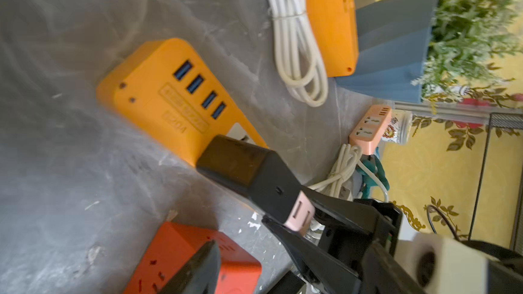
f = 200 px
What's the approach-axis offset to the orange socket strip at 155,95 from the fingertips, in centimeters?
4
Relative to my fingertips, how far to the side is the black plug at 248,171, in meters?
left: 0.02
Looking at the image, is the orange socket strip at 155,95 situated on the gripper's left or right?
left
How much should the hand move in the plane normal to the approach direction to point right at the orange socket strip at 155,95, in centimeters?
left: 7; up: 6
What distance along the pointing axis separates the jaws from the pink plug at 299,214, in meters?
0.05
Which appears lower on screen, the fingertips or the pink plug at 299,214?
The fingertips.
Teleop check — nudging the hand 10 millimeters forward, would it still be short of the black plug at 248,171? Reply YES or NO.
YES.
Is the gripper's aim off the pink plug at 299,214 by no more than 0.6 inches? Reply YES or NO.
NO.
